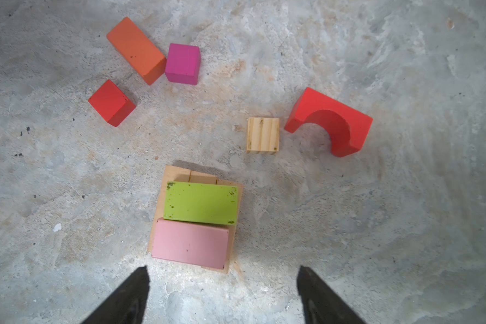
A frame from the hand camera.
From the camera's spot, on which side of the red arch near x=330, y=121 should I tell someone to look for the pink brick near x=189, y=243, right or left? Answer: Left
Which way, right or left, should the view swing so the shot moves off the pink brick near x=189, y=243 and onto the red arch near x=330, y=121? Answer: Right
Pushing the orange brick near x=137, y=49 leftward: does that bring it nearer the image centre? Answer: No
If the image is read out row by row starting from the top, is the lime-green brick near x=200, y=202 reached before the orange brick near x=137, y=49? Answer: No
